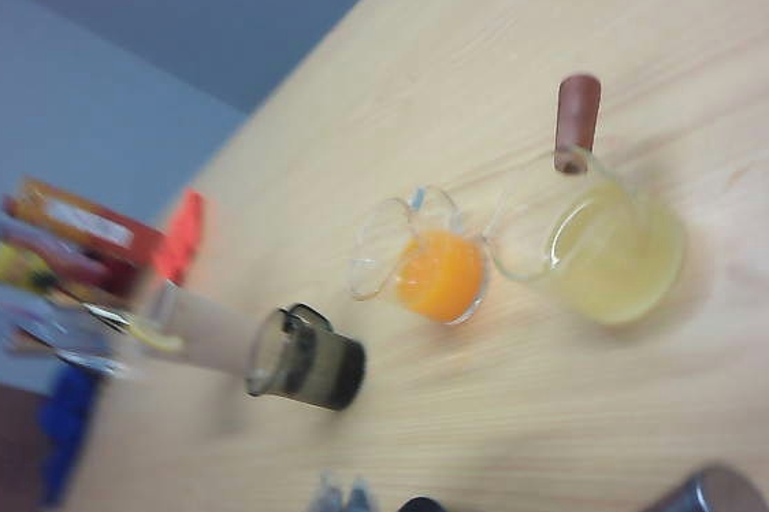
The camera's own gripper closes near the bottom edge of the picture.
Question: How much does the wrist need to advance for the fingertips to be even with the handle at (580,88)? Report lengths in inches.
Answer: 8.5 in

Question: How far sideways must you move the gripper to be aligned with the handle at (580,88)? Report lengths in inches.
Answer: right 3.3 in

